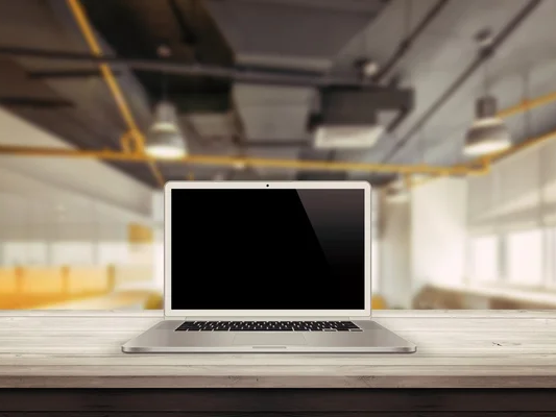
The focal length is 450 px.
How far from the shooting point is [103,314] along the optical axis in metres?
1.20

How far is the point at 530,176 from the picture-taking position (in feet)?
18.9

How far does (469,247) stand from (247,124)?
558cm

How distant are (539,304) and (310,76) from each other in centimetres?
329

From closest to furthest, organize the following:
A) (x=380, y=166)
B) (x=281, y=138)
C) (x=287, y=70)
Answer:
1. (x=287, y=70)
2. (x=281, y=138)
3. (x=380, y=166)

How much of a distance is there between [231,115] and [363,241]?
3.61 m

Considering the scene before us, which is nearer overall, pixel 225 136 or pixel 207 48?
pixel 207 48

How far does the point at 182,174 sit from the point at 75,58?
381 centimetres

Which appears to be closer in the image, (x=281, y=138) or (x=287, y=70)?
(x=287, y=70)

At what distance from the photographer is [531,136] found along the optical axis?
567 cm

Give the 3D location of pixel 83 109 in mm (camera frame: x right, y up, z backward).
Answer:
(-2046, 1040, -4675)

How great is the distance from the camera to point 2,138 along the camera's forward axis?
483 cm

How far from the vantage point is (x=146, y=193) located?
24.7ft

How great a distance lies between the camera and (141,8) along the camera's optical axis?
293 centimetres

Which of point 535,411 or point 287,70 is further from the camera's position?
point 287,70

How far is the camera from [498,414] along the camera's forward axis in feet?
2.43

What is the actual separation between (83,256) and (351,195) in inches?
222

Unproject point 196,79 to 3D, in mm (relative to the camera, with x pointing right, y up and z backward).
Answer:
(-742, 1174, -4060)

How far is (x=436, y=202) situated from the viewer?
873cm

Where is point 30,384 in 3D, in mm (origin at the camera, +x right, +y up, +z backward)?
(-385, -274, -689)

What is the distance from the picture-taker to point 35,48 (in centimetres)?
332

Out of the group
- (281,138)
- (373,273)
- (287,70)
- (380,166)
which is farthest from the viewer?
(380,166)

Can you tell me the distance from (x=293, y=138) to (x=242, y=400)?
3.96 meters
